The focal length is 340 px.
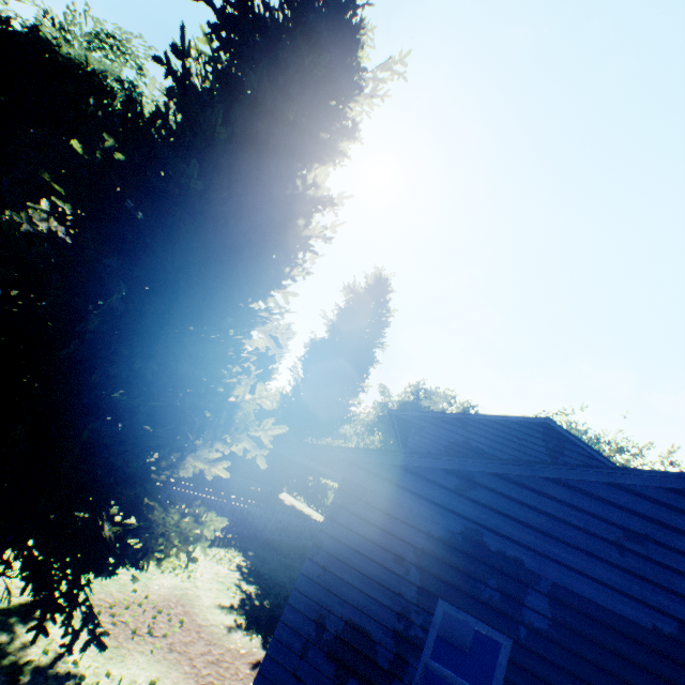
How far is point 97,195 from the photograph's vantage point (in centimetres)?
556

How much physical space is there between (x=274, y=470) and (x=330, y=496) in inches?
248

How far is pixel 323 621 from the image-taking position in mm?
5281

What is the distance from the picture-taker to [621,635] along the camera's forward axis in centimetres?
459

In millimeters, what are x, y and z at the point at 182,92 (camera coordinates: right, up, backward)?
(-3214, 5019, -6879)

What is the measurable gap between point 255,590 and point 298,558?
21.0ft

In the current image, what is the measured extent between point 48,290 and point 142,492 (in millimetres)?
3124

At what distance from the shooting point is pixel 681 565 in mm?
4773

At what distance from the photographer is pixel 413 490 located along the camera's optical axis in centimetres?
583

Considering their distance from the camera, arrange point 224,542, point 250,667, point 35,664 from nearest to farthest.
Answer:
1. point 35,664
2. point 250,667
3. point 224,542

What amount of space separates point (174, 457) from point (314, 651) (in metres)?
3.83

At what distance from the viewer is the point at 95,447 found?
472 cm

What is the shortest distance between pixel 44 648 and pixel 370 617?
5.38 m

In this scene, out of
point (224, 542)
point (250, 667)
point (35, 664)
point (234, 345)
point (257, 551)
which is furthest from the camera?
point (257, 551)

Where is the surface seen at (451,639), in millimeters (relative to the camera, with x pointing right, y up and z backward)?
(3960, -10826, -12484)

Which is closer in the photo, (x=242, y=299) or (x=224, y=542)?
(x=242, y=299)

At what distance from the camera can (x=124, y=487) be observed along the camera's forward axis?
14.0 ft

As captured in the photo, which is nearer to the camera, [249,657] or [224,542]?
[249,657]

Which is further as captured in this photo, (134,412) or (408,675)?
(134,412)

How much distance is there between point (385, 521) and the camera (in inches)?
225

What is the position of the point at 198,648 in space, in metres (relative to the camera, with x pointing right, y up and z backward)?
(-3.09, -6.55, -7.34)

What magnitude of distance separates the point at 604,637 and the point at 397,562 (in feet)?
9.24

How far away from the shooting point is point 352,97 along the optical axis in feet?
30.0
